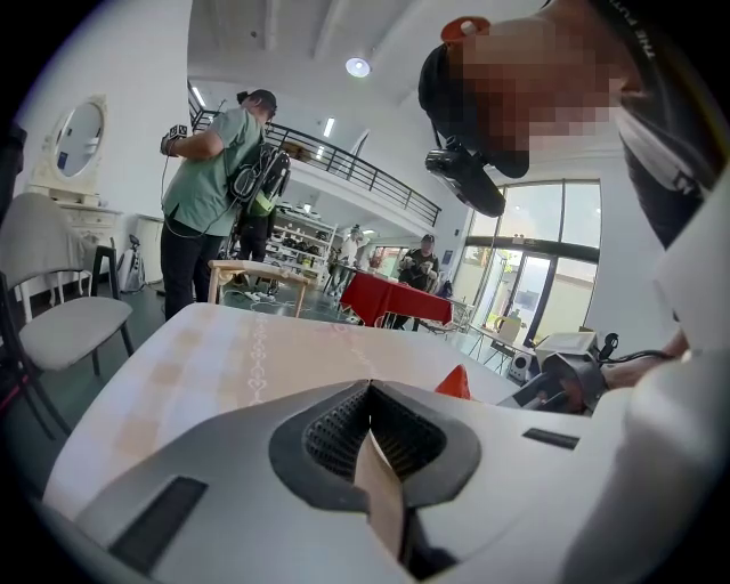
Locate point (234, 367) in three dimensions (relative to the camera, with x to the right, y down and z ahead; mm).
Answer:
(-149, 80, 158)

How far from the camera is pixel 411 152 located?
453.2cm

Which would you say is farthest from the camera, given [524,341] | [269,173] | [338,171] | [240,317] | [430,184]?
[430,184]

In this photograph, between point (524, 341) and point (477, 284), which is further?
point (477, 284)

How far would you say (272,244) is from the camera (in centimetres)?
371.8

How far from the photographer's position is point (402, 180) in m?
4.835

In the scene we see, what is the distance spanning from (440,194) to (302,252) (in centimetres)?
495.5

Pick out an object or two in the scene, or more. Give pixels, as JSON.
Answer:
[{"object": "watermelon", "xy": [455, 383]}, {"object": "chair", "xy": [57, 318]}]

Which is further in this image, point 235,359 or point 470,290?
point 470,290

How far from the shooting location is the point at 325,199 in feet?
14.163

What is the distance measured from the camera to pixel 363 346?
322 mm

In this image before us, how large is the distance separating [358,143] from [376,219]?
312.1 centimetres

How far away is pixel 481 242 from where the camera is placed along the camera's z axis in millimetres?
4137

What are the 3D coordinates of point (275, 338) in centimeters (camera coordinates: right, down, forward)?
(-14.4, 6.6, 24.8)

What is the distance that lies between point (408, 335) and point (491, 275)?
458.8 cm

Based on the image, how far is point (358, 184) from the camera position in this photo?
4.340 metres

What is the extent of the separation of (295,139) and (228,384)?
5.359 metres

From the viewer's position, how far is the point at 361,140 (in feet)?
15.286
